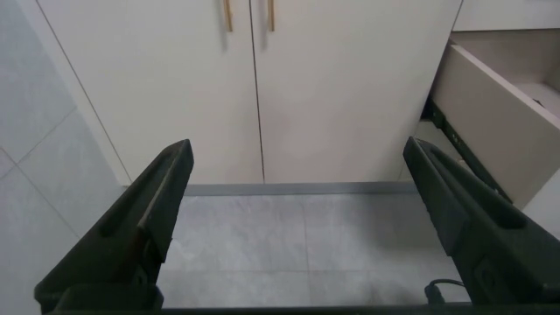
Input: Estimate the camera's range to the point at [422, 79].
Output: 64.4 centimeters.
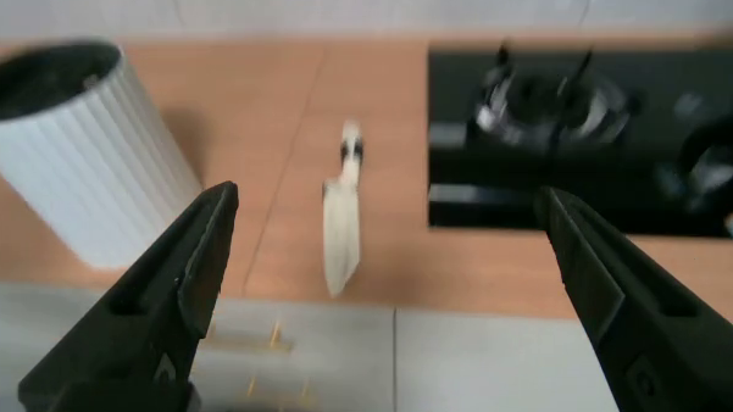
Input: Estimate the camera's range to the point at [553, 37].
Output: 71.7 centimeters.
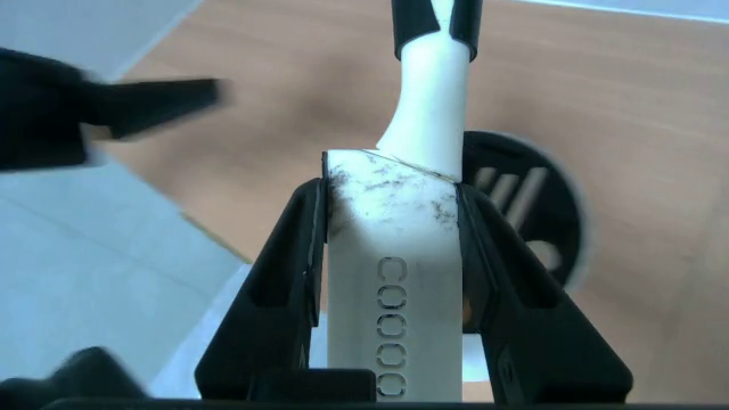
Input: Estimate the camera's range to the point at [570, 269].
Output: 21.9 centimeters.
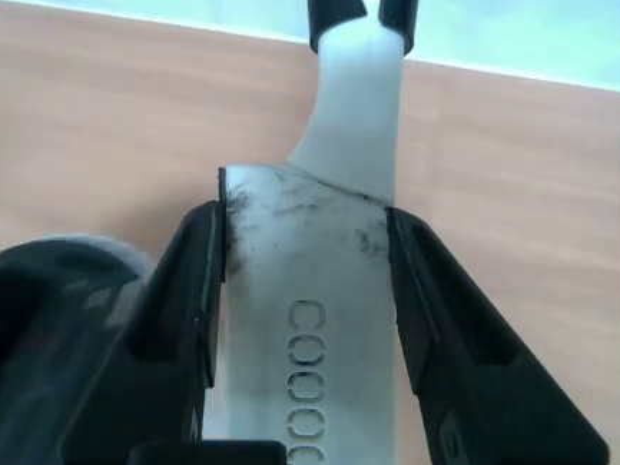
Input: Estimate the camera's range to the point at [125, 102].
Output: 61.5 centimeters.
